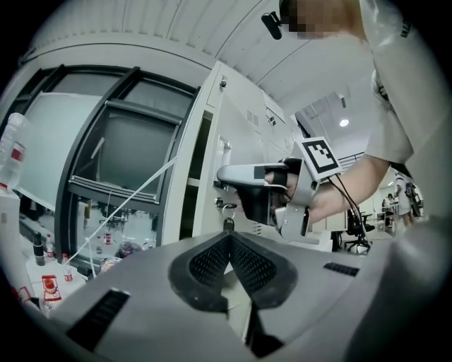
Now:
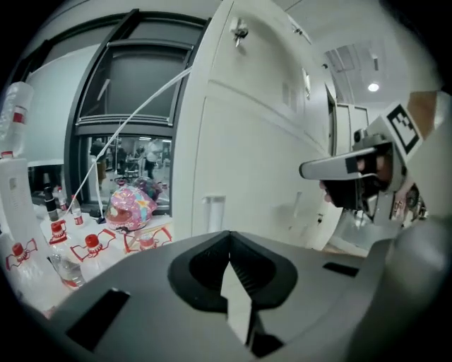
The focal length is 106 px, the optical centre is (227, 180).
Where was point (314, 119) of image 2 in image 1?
hidden
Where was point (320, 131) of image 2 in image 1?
hidden
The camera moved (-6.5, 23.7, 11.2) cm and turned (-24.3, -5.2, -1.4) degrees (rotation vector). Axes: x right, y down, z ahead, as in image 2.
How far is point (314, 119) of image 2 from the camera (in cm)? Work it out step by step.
Same point in image 1: hidden, so can't triangulate
Depth ≈ 29.4 cm
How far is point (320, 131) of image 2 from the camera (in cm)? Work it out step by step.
Same point in image 1: hidden, so can't triangulate
Depth ≈ 33.2 cm
